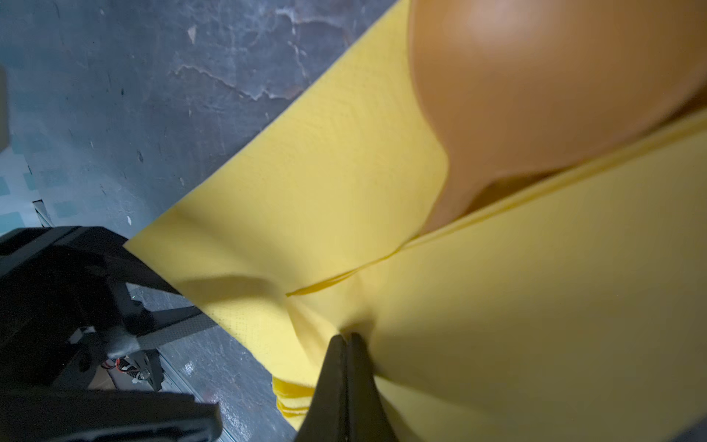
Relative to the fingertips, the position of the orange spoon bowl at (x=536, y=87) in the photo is higher.
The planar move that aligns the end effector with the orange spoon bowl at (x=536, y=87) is 4 centimetres to the right and 9 centimetres up.
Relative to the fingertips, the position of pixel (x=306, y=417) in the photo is lower.
